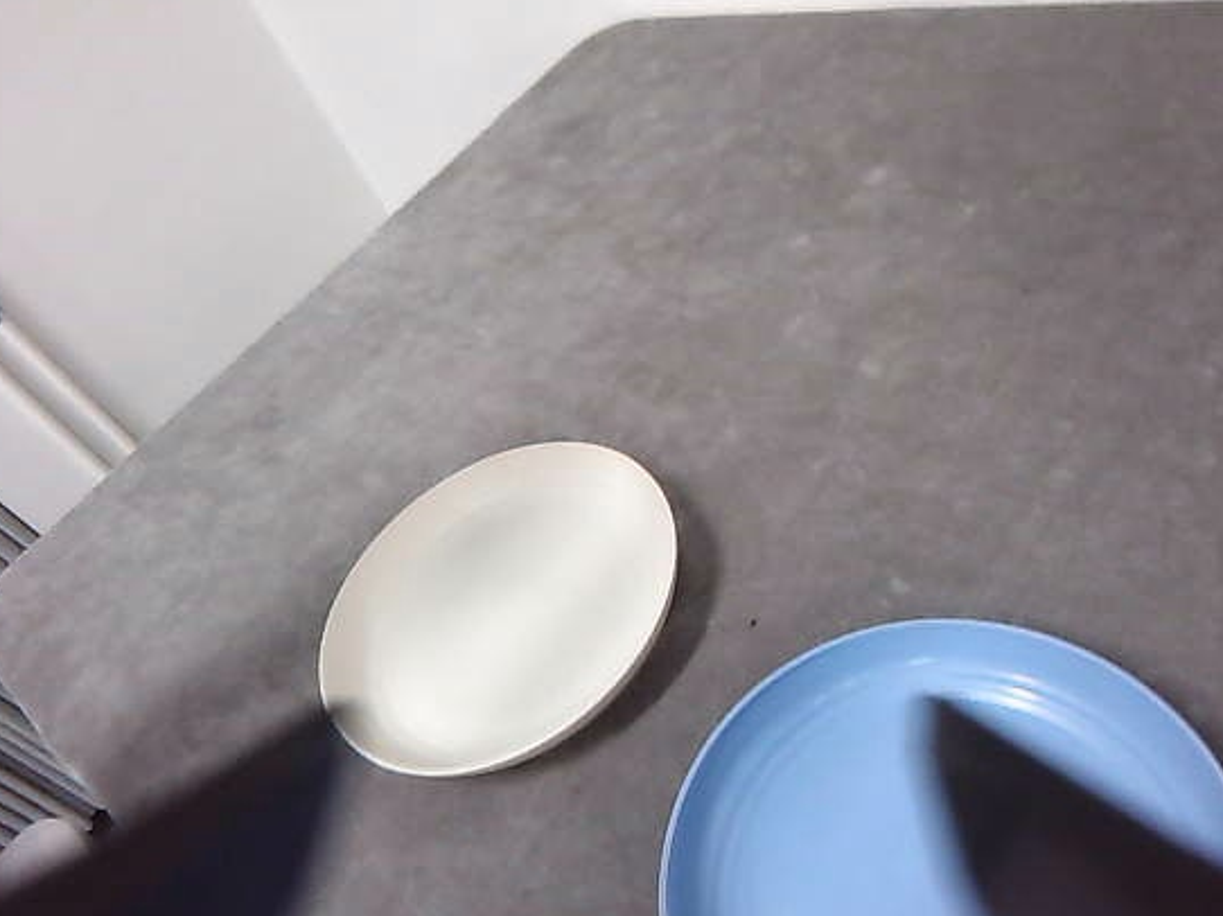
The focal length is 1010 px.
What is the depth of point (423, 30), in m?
1.124
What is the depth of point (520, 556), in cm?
55.8
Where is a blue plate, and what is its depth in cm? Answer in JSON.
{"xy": [820, 905], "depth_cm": 37.3}
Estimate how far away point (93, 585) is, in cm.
69.2
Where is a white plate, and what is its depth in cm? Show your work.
Pixel: (497, 612)
Edges: (360, 750), (641, 469)
Size in pixels = sqrt((641 - 360)**2 + (750 - 469)**2) = 397 px
Real size ~ 19.7 cm
Depth = focal length * real size / size in pixels = 1010 * 19.7 / 397 = 50.1 cm
